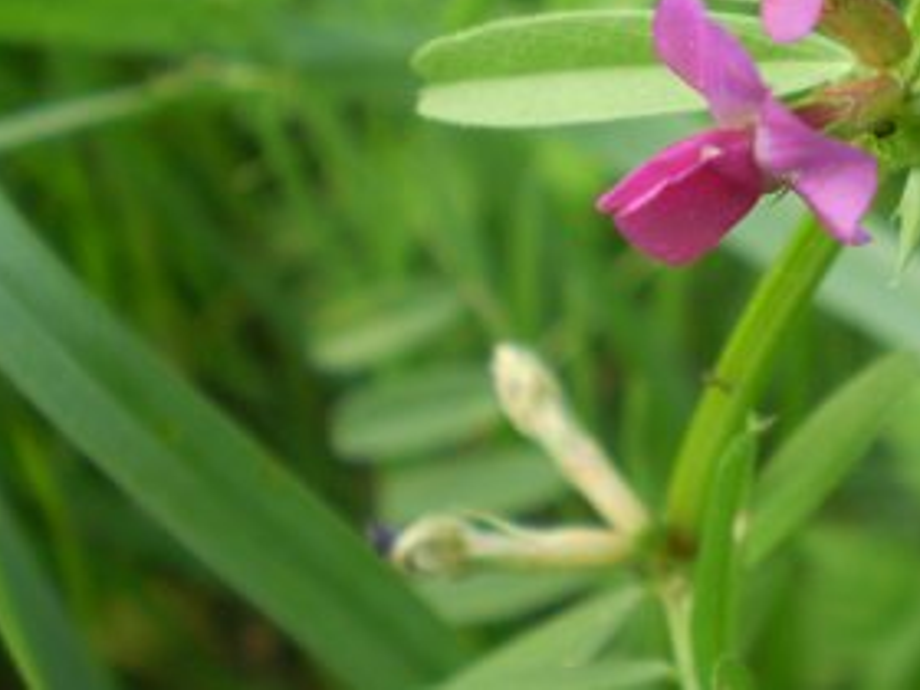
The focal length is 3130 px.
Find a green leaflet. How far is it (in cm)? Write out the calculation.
Location: (586, 70)
Endpoints: (422, 77), (849, 57)
Span in the image = √((849 − 422)² + (77 − 57)²) = 427 px
Actual span ≈ 2.4 cm
Depth = focal length × actual span / span in the image = 3130 × 2.4 / 427 = 17.6 cm
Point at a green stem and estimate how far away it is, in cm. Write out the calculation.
Location: (744, 369)
Endpoints: (668, 530), (816, 225)
Span in the image = √((816 − 668)² + (530 − 225)²) = 339 px
Actual span ≈ 1.9 cm
Depth = focal length × actual span / span in the image = 3130 × 1.9 / 339 = 17.5 cm
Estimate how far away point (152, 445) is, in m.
0.192
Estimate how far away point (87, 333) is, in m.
0.195
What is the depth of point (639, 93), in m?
0.178
